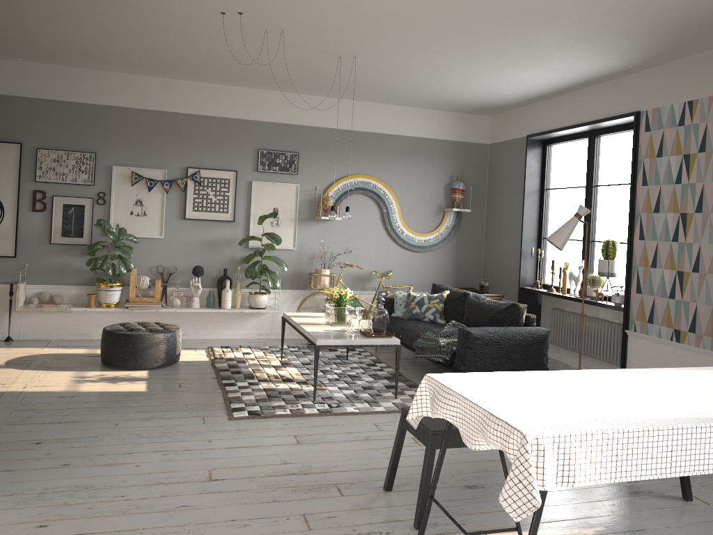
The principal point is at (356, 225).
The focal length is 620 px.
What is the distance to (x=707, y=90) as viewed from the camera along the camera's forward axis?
501 cm

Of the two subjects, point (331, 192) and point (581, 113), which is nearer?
point (581, 113)

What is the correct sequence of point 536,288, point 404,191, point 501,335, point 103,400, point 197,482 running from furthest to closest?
point 404,191 > point 536,288 > point 501,335 > point 103,400 > point 197,482

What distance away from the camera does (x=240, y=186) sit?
24.1ft

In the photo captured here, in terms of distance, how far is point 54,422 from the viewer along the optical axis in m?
4.14

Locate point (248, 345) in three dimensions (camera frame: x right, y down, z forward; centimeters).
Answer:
(-123, 136, 702)

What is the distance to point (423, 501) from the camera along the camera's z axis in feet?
9.67

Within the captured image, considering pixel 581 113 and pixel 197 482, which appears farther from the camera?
pixel 581 113

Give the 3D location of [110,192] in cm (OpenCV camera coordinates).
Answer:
(-277, -37, 693)

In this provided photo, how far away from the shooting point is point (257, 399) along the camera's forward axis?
15.9ft

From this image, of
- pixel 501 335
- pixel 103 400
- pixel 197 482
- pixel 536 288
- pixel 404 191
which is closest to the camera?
pixel 197 482

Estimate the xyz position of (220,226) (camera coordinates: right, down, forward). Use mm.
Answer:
(-1612, 8, 7297)

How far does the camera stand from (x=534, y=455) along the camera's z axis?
201 cm

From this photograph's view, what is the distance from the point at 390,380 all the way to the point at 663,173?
10.0 feet

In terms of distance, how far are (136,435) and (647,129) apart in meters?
4.92

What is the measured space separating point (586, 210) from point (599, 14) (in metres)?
1.56

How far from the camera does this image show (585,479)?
2.06 m

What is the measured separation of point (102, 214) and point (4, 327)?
1.56 m

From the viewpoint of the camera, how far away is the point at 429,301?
682cm

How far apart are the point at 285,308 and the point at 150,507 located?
4.55 metres

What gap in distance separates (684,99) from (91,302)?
612 cm

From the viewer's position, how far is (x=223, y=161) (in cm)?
729

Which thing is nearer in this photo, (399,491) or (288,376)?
(399,491)
